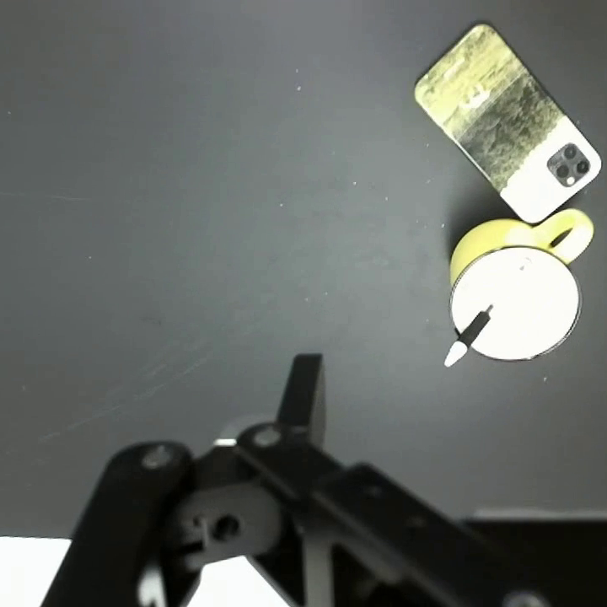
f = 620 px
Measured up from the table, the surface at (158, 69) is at 0.0 cm.
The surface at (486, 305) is 8.4 cm above the table.
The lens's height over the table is 50.4 cm.
